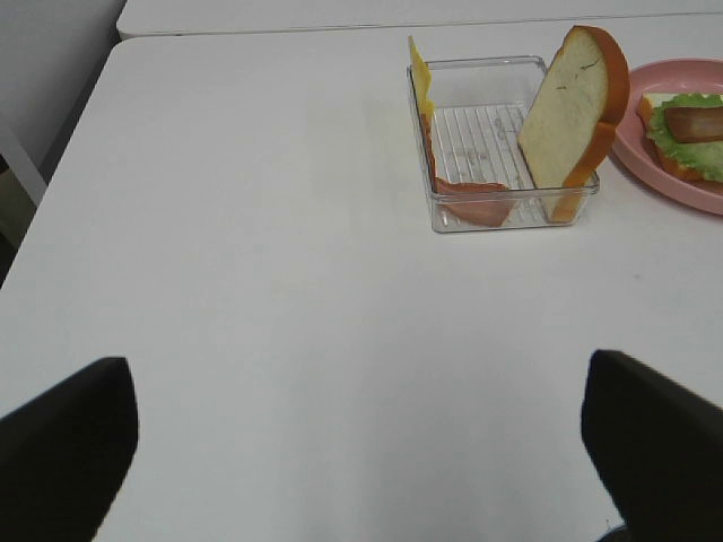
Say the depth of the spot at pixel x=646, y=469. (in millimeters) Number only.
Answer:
99
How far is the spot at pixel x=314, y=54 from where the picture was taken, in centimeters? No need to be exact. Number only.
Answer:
66
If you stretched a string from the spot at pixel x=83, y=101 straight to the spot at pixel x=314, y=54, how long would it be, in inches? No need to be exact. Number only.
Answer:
11
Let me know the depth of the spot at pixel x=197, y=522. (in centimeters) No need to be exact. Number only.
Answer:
33
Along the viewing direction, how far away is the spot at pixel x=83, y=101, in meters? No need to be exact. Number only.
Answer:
0.66
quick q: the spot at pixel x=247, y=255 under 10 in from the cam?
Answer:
Nope
